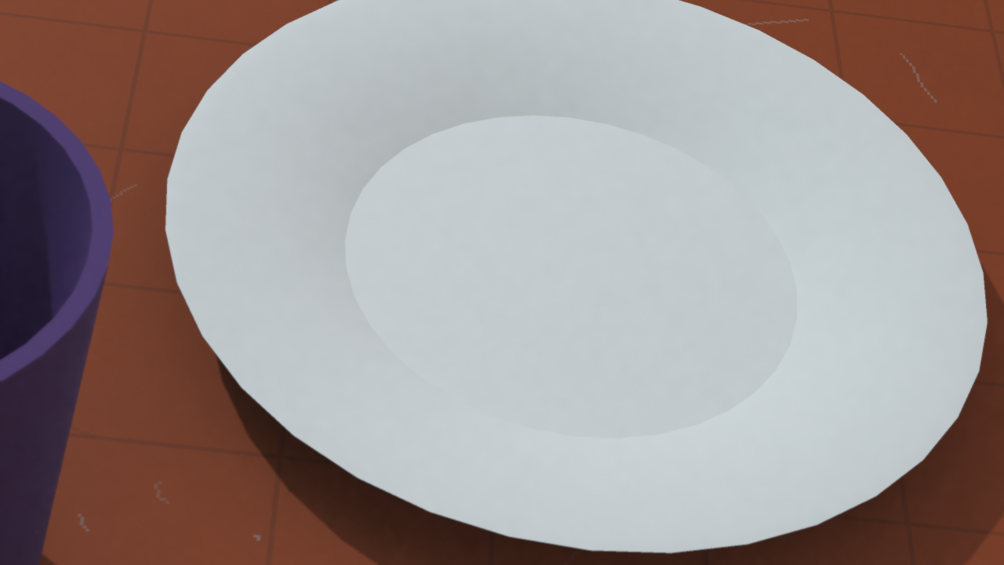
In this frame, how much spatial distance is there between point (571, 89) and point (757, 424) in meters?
0.099

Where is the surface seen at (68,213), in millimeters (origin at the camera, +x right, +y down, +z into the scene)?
(-65, -10, 341)

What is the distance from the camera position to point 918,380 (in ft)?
1.427

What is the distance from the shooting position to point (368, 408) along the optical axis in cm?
41.1

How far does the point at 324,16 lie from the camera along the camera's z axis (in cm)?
48.5

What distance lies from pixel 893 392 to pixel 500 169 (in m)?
0.096

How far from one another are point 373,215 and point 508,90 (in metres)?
0.049

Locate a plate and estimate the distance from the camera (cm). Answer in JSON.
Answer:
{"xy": [576, 267], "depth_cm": 45.7}

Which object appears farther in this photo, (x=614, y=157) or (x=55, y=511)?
(x=614, y=157)

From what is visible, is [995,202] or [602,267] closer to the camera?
[602,267]

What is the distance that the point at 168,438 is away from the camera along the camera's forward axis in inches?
16.32

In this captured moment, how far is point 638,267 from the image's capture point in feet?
1.507

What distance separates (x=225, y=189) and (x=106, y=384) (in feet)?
0.156

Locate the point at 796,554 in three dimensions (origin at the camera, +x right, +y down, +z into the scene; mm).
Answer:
(54, 50, 417)

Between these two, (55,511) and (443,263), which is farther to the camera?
(443,263)

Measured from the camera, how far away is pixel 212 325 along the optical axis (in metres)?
0.416

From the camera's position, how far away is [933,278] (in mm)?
456

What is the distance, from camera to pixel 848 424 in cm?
42.6
